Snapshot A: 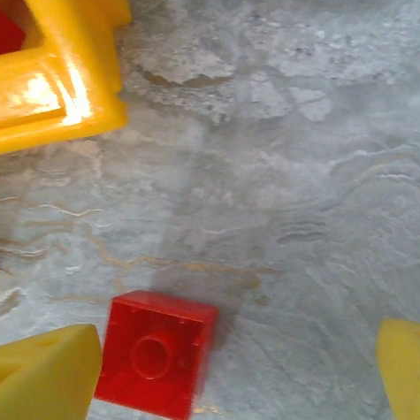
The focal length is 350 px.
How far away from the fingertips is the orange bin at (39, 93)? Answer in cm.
about 9.1 centimetres
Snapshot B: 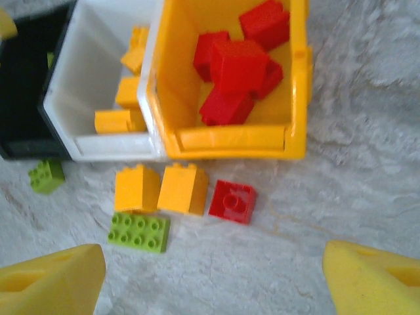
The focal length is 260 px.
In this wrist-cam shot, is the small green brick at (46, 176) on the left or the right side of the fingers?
left
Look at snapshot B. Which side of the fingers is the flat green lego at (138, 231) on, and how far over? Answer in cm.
left by 7.1 centimetres
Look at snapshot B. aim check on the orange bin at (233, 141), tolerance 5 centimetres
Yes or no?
yes
